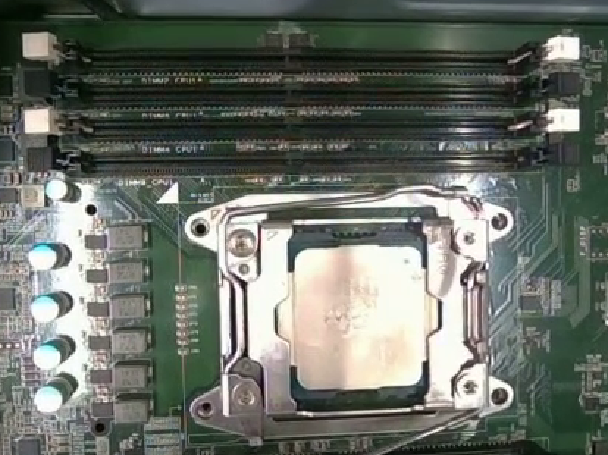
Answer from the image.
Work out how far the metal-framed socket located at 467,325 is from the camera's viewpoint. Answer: 7.2 inches
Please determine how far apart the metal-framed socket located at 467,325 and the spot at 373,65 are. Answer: 3.4 inches
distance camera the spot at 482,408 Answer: 7.3 inches
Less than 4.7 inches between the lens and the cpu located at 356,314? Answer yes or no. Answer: no
